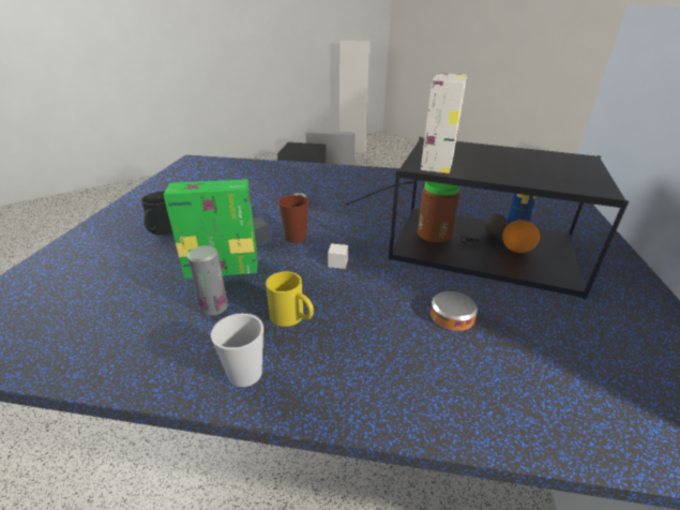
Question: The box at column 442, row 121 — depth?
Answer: 76.6cm.

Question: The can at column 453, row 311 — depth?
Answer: 73.5cm.

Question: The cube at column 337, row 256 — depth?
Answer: 89.7cm.

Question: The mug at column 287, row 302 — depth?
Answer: 71.8cm.

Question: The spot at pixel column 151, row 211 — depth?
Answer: 99.1cm.

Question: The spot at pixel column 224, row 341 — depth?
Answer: 62.9cm.

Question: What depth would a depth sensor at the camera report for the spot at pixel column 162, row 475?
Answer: 136.2cm.

